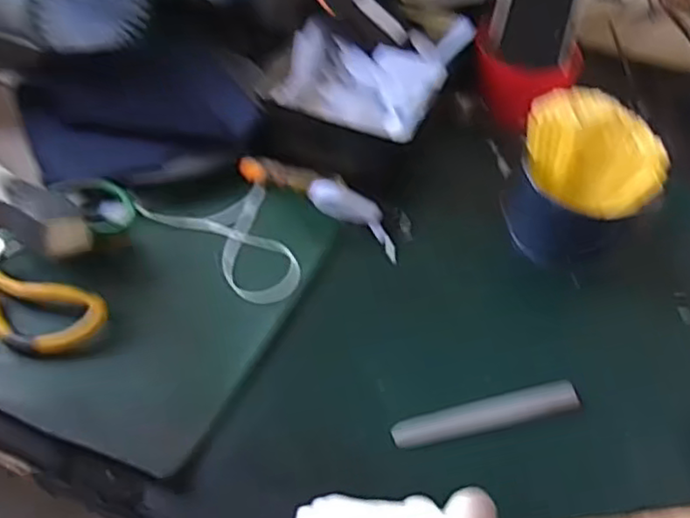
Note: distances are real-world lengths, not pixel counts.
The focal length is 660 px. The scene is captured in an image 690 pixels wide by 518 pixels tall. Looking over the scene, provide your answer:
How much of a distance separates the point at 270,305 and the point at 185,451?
0.124 meters

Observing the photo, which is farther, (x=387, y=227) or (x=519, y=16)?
(x=519, y=16)

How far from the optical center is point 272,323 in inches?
19.92

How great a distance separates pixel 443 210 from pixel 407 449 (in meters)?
0.237

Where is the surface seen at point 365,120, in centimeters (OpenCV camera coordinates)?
(1.8, -11.7, 55.6)

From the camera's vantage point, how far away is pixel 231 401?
0.464m

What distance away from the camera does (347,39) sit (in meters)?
0.643

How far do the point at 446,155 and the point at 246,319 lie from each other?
0.263 m

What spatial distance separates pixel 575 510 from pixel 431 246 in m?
0.232

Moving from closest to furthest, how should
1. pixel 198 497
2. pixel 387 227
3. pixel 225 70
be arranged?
1. pixel 198 497
2. pixel 387 227
3. pixel 225 70

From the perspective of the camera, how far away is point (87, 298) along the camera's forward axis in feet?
1.654

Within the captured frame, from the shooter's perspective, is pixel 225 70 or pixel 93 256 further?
pixel 225 70

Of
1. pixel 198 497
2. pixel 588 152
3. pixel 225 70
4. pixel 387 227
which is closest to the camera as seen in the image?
pixel 198 497

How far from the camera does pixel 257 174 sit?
1.948 ft

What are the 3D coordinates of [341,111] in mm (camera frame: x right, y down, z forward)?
(-2, -127, 573)

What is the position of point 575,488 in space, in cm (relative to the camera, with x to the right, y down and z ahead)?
(15.8, 15.7, 44.4)

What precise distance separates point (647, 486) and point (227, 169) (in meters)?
0.423

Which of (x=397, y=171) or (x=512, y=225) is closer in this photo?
(x=512, y=225)

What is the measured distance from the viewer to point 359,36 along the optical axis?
642 millimetres

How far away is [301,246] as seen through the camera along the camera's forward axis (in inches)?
21.64

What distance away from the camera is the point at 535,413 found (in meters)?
0.454

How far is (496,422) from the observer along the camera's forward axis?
457 millimetres

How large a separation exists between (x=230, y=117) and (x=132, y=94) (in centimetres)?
8.5
